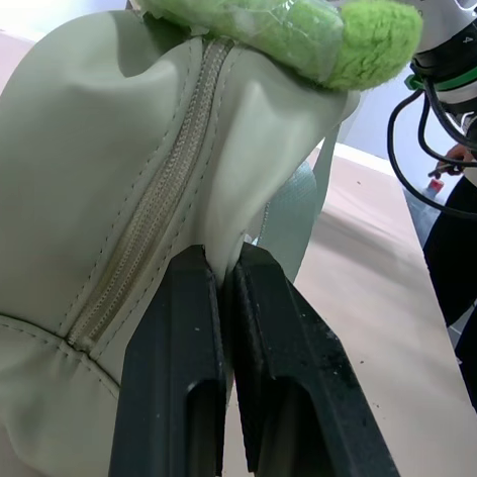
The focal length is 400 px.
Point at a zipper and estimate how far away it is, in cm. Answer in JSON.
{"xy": [150, 221], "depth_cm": 10.3}
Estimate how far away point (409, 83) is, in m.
0.32
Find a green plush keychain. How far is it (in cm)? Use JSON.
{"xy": [354, 46], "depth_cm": 9.2}
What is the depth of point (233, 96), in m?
0.10
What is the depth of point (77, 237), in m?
0.11
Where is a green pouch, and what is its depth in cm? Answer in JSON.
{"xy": [140, 138], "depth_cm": 10.2}
